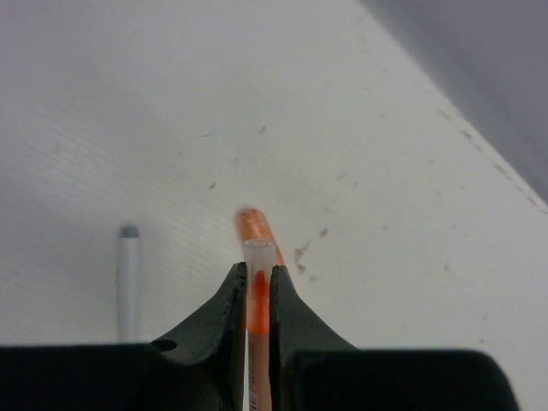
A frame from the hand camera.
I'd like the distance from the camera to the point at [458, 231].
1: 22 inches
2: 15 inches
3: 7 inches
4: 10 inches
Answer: 2
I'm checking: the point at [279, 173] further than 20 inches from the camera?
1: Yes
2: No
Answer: 2
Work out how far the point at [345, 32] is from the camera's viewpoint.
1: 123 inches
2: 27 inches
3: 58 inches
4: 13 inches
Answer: 4
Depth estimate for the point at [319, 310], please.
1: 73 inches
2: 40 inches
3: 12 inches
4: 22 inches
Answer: 3
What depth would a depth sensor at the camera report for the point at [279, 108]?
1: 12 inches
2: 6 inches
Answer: 1
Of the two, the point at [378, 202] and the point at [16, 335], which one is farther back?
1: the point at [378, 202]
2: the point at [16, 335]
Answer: 1
